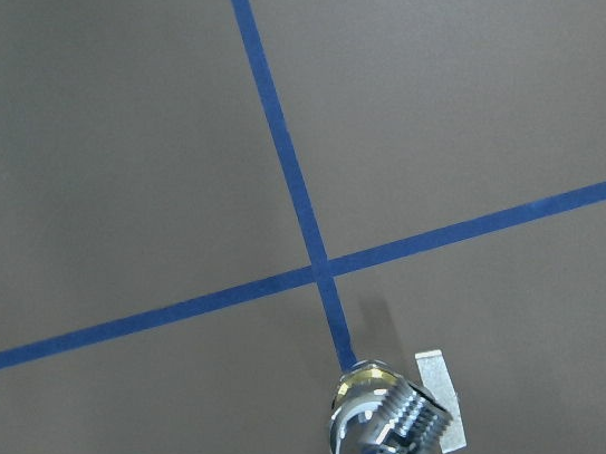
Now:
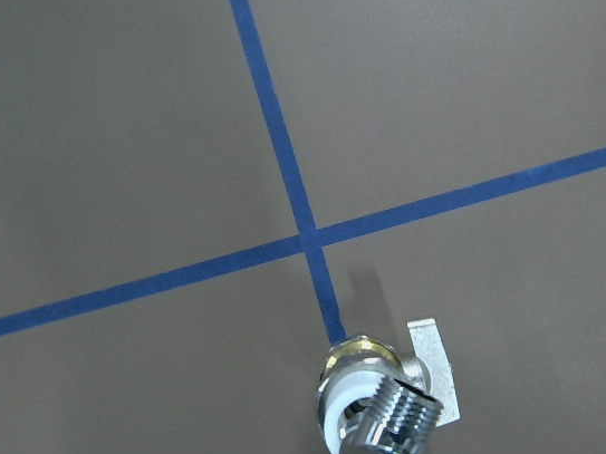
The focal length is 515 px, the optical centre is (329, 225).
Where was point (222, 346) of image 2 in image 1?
[238, 372]
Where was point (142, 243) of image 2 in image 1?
[162, 273]
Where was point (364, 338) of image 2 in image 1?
[374, 367]
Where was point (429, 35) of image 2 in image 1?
[434, 74]
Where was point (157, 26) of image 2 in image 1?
[178, 68]
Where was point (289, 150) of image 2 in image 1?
[302, 184]
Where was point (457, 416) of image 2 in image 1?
[463, 443]
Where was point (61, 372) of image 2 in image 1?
[86, 396]
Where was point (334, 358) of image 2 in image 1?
[345, 386]
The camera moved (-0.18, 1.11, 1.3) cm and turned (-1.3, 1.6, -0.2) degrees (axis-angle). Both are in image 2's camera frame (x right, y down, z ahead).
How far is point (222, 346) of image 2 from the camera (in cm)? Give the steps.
In image 1: (238, 372)
Lens distortion: small
Corrected for the turn = (238, 372) rotated by (1.3, -1.6, 0.2) degrees = (223, 360)
Shift in y = 360 − 346 = 14 px
Pixels from centre = 360 − 225 = 135 px
Depth = (focal length × move down − pixels from centre × move ahead) / shift = (515 × 1.11 − 135 × 1.3) / 14 = (571.65 − 175.5) / 14 = 396.15 / 14 = 28.3 cm
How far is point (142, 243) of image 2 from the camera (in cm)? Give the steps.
In image 1: (162, 273)
Lens distortion: small
Corrected for the turn = (162, 273) rotated by (1.3, -1.6, 0.2) degrees = (146, 261)
Shift in y = 261 − 243 = 18 px
Pixels from centre = 261 − 225 = 36 px
Depth = (focal length × move down − pixels from centre × move ahead) / shift = (515 × 1.11 − 36 × 1.3) / 18 = (571.65 − 46.8) / 18 = 524.85 / 18 = 29.2 cm
